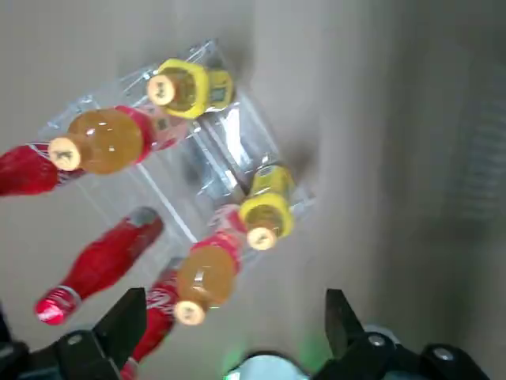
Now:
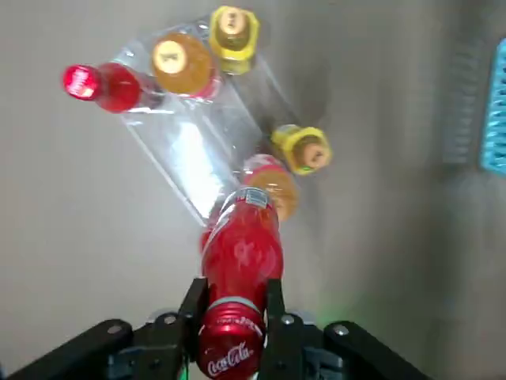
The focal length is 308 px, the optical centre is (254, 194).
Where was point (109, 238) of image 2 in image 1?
hidden
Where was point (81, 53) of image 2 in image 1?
[64, 85]
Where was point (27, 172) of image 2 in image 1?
hidden
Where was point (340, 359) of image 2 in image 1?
on the gripper
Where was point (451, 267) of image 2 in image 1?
[461, 332]
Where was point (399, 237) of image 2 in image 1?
[399, 293]
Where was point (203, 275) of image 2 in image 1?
on the gripper
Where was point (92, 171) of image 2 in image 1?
[81, 198]
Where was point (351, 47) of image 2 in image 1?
[349, 80]
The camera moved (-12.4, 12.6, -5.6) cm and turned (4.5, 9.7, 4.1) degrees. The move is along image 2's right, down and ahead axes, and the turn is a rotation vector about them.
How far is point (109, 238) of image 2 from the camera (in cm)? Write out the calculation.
In image 1: hidden, so can't triangulate
Depth ≈ 63.2 cm
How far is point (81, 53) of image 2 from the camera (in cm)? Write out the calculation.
In image 1: (64, 85)
Lens distortion: small
Corrected for the turn = (64, 85) rotated by (-4.5, -9.7, -4.1) degrees = (-19, 116)
Shift in x = -19 - 81 = -100 px
Pixels from centre = -19 - 254 = -273 px
Depth = (focal length * move right - pixels from centre * move ahead) / shift = (308 * (-12.4) - (-273) * (-5.6)) / (-100) = (-3819.2 - 1528.8) / (-100) = -5348 / (-100) = 53.5 cm
